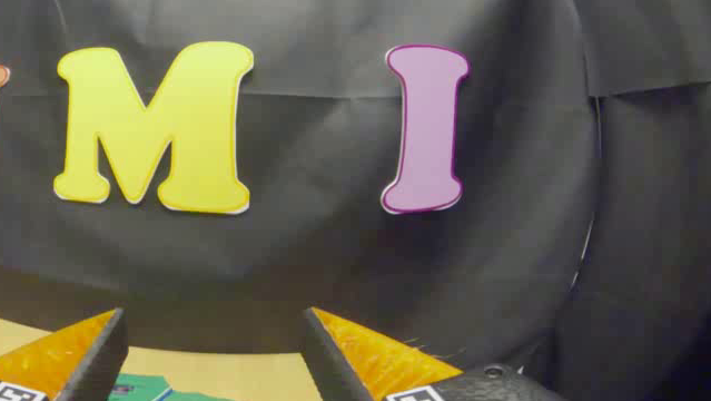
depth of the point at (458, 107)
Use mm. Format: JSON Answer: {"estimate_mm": 601}
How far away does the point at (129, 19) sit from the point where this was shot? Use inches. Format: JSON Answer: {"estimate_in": 18}
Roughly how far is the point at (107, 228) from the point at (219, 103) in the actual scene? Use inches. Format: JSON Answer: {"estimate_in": 12}
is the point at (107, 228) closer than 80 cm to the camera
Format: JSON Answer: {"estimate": true}
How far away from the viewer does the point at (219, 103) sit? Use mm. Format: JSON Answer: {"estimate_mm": 505}
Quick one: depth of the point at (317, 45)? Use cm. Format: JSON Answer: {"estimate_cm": 55}
